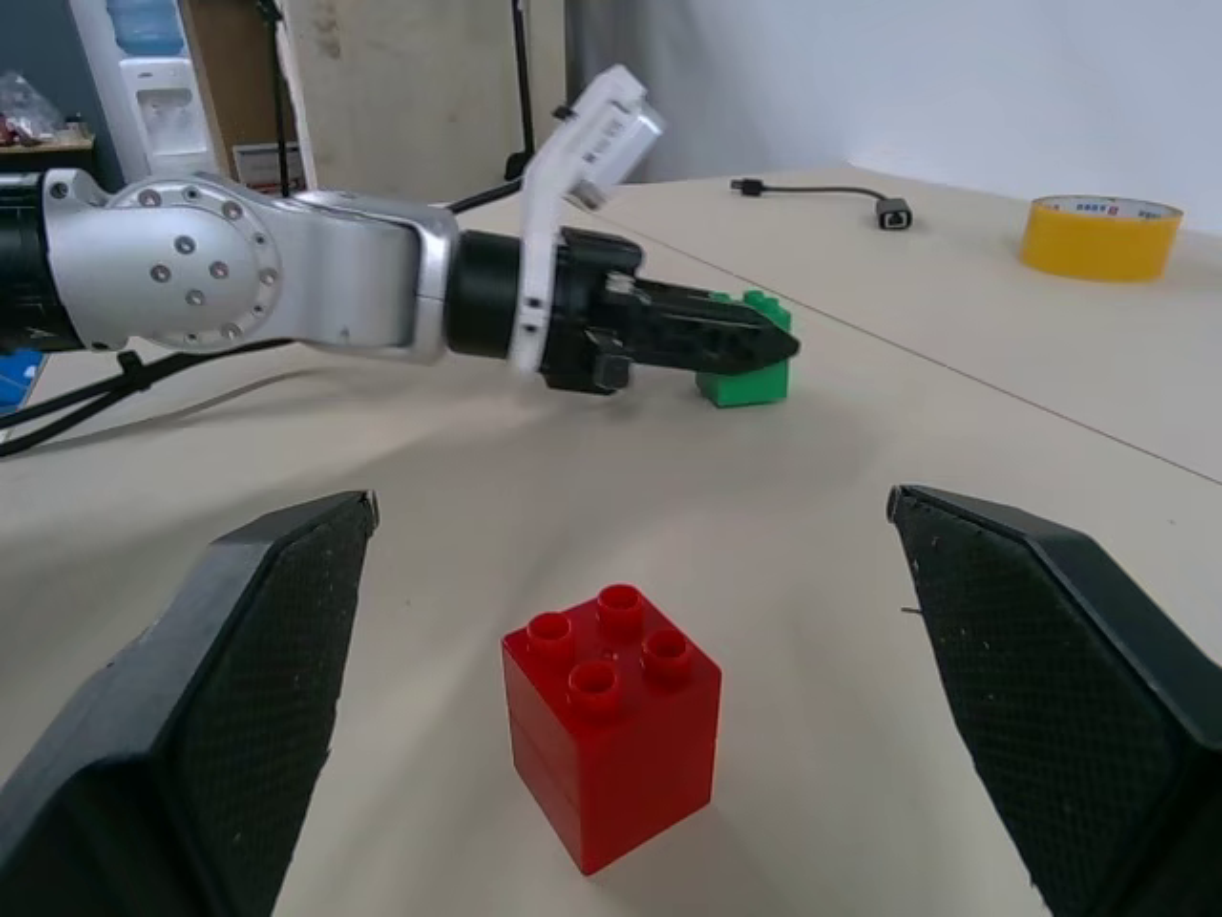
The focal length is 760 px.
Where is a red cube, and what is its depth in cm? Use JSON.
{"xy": [613, 696], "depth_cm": 13.0}
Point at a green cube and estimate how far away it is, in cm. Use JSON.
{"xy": [766, 386], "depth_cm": 32.4}
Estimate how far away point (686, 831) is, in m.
0.15
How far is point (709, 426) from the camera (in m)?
0.31
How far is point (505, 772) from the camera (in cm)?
16.6
